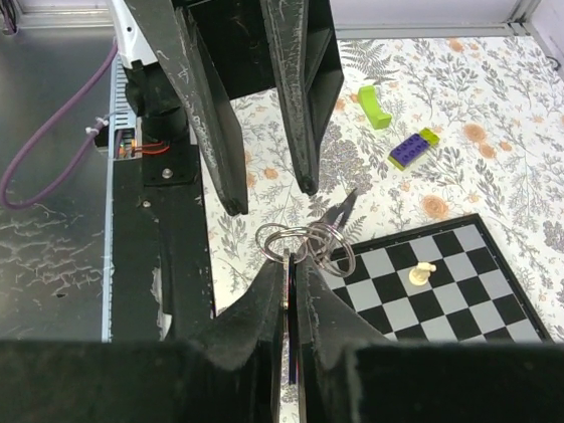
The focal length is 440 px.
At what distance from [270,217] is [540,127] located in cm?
51.5

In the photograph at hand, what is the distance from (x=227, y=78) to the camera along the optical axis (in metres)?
0.20

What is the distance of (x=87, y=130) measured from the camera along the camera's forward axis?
64.7cm

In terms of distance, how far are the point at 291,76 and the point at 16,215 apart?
547 millimetres

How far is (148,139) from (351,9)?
51.5cm

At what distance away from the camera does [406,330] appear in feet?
1.71

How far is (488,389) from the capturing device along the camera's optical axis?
31mm

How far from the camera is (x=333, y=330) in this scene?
82 mm

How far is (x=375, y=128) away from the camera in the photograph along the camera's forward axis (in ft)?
2.33

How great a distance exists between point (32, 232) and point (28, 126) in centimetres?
18.4

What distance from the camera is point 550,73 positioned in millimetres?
826

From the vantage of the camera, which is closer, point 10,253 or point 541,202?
point 10,253

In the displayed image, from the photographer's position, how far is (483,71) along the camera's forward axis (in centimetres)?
80.8

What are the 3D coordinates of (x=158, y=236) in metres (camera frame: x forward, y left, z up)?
(0.574, 0.162, -0.033)

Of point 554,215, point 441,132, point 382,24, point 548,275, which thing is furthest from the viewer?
point 382,24

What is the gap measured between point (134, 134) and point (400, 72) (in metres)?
0.47

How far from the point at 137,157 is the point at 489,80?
2.097 feet

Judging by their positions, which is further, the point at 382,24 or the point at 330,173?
the point at 382,24

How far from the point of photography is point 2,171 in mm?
604

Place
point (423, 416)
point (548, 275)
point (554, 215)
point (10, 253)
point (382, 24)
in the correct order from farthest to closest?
point (382, 24)
point (554, 215)
point (548, 275)
point (10, 253)
point (423, 416)

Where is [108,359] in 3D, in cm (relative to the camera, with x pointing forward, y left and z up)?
(3.4, 1.3, -1.1)

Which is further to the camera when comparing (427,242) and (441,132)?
(441,132)

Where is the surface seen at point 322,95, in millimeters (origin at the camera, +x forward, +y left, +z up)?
(194, -18, 52)
